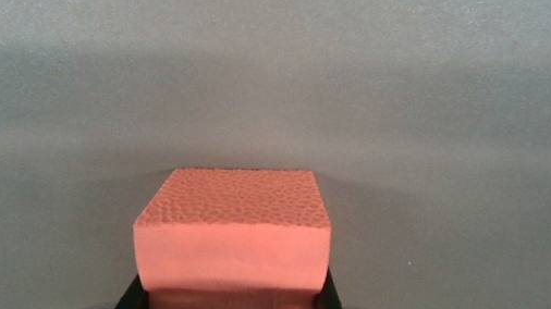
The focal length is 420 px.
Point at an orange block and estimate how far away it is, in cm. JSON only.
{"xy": [231, 242], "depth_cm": 12.8}
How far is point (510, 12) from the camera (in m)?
0.162
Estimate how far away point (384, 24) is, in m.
0.164
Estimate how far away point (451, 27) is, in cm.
16.4
